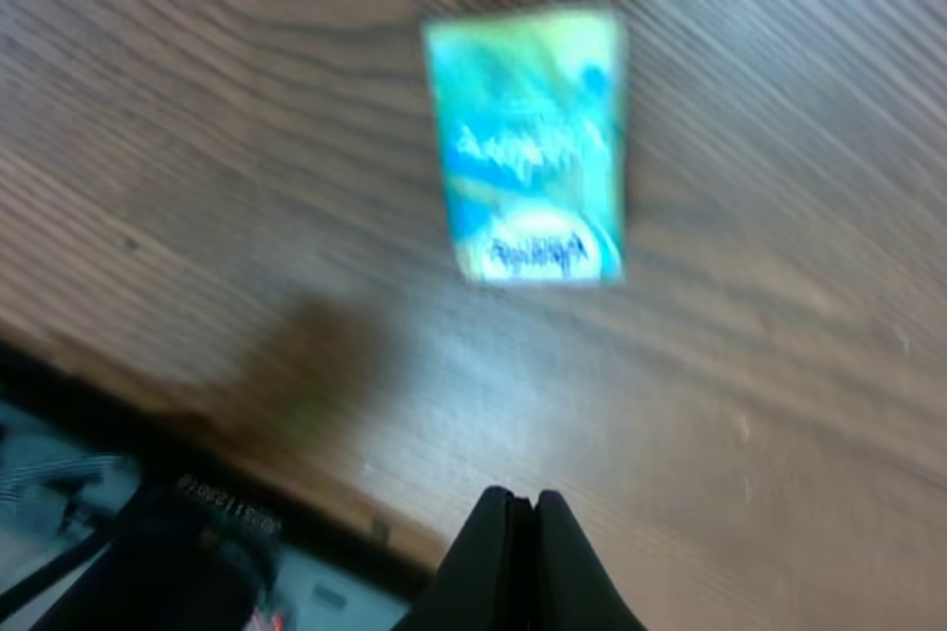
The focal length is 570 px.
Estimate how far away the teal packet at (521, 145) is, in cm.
16.5
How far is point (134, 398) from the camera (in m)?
0.247
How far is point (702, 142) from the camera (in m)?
0.181
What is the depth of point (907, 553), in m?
0.240
